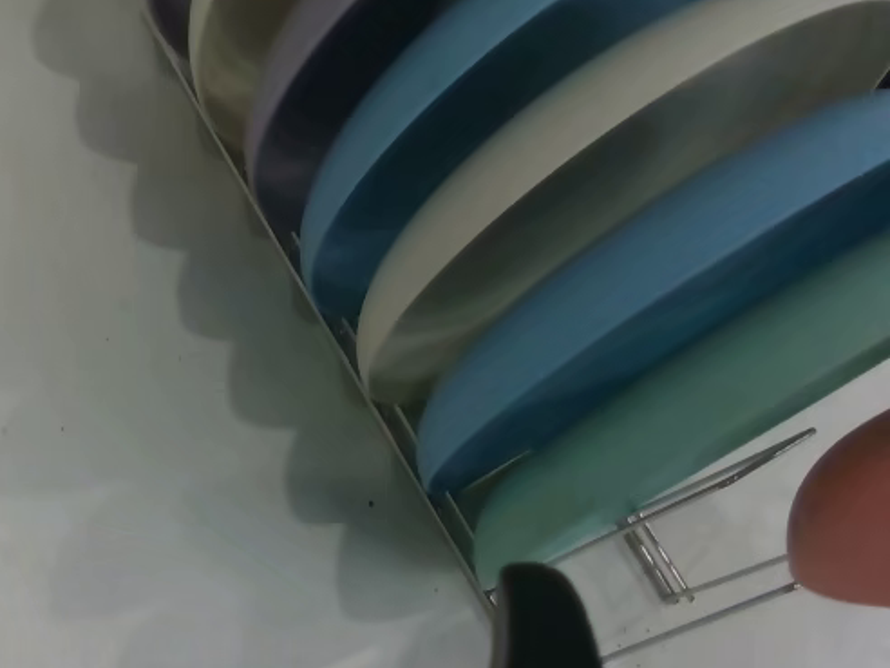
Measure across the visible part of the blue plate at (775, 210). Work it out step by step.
Real size ≈ 3.1 cm
Opposite edges: (619, 230), (689, 341)
Size in the image = √((689 − 619)² + (341 − 230)²) = 131 px
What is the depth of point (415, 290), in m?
0.280
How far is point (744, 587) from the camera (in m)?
0.430
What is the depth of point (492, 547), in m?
0.298
